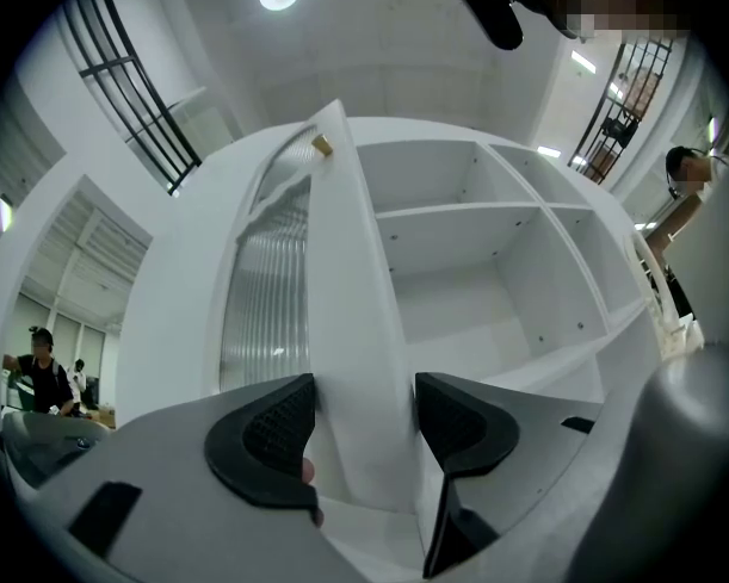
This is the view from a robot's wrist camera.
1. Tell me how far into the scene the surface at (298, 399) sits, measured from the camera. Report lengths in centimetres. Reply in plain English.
Roughly 7.4 cm.
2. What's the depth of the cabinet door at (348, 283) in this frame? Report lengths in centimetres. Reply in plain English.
It's roughly 10.6 cm from the lens.
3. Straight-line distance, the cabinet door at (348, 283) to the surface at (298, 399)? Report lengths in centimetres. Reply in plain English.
Around 6.8 cm.
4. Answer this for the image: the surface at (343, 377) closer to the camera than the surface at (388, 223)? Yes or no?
Yes.
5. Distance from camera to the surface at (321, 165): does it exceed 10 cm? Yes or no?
Yes.
